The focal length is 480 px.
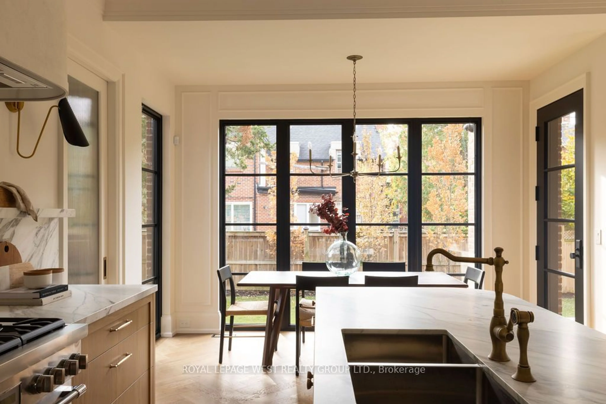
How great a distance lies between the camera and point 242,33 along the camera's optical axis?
3480 millimetres

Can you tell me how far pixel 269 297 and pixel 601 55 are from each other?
3.11 m

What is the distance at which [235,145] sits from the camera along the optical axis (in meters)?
5.10

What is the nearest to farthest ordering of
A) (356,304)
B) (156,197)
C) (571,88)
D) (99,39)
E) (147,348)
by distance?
(356,304)
(147,348)
(99,39)
(571,88)
(156,197)

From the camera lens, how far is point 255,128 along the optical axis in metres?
5.09

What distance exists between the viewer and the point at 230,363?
156 inches

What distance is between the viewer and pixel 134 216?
3.75 metres

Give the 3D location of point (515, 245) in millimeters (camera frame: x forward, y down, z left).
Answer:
(4836, 440, -2139)

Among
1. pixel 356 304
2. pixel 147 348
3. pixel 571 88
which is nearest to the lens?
pixel 356 304

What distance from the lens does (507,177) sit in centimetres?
483

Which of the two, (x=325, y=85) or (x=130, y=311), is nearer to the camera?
(x=130, y=311)

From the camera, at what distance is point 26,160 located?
7.77ft

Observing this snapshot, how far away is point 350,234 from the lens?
5.02m

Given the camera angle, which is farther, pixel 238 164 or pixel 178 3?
pixel 238 164

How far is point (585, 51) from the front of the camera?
3.75m

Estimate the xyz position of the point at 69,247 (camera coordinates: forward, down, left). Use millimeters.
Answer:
(2896, 272, 1407)

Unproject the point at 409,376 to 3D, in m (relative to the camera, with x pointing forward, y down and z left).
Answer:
(1.26, 0.46, -0.28)

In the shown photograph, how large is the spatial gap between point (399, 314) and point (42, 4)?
1810mm

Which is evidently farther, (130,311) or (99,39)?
(99,39)

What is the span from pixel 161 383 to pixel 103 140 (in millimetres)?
1784

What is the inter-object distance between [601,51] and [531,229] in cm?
183

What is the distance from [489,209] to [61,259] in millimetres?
3882

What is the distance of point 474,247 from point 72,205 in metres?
3.81
